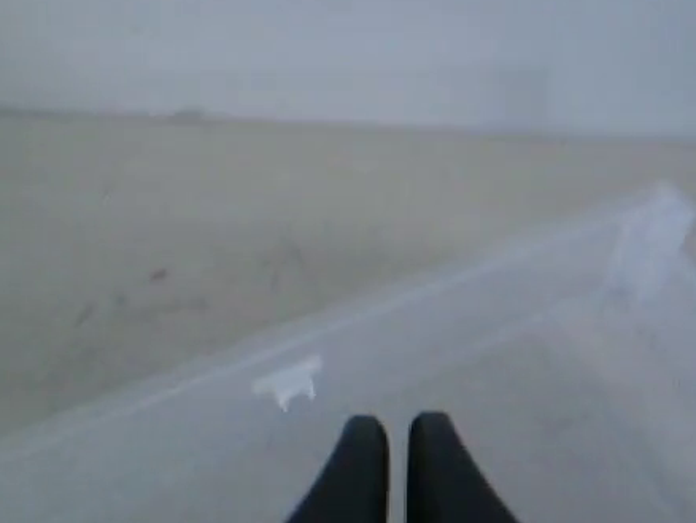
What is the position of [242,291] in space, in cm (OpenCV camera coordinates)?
(-5.3, 1.5, 39.6)

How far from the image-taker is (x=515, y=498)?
1.028 feet

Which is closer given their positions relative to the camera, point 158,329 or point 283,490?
point 283,490

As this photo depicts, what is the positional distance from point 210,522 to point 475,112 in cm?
25.5

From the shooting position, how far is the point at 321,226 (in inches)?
16.60

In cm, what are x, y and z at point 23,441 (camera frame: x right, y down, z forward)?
(-14.0, 7.8, 35.3)

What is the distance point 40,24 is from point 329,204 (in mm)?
177

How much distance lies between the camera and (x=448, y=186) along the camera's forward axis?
0.435 metres

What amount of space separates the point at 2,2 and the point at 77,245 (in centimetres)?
12.9

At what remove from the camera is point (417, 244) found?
16.06 inches

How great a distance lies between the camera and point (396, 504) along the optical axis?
109 mm

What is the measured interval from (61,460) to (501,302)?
8.20 inches

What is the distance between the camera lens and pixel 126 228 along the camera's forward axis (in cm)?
43.1

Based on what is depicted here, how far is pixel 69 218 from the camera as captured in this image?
438mm

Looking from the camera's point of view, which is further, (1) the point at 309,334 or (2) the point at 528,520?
(1) the point at 309,334

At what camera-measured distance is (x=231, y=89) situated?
44.6 cm

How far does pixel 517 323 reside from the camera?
0.367 meters

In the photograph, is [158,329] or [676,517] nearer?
[676,517]

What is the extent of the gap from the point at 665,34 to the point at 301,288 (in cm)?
22.0

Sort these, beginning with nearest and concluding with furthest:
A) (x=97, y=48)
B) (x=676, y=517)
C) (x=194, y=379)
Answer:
(x=676, y=517) < (x=194, y=379) < (x=97, y=48)

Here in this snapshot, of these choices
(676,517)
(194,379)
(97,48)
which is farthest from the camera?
(97,48)

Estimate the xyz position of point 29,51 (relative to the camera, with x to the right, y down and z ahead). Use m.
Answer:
(-0.173, -0.114, 0.443)

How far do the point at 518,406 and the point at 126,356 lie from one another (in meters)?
0.183
